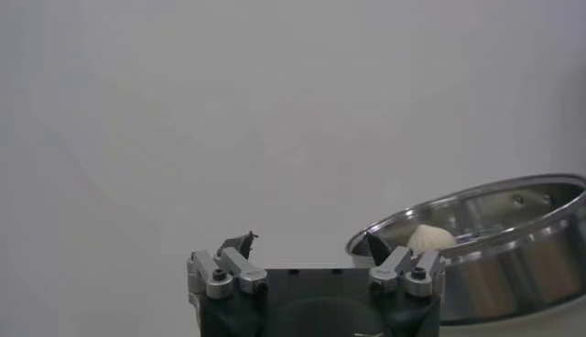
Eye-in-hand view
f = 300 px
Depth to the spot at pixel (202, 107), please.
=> I'd say 652 mm.
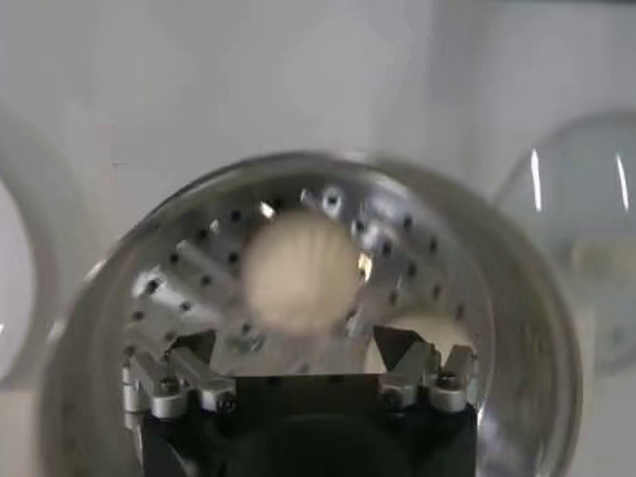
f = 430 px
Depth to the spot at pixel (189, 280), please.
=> I'd say 264 mm.
